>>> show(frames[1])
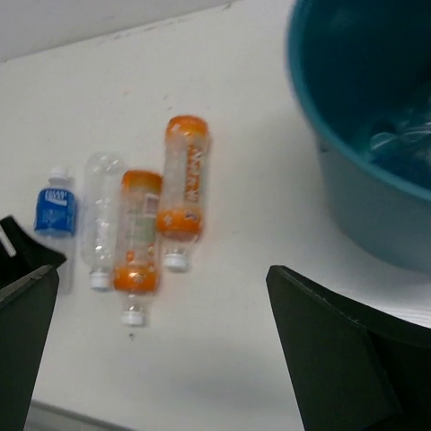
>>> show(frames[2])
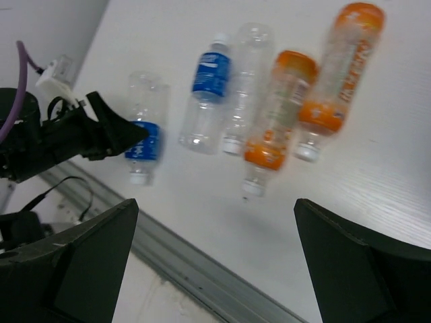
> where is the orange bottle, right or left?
right
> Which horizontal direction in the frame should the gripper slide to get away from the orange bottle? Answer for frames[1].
right
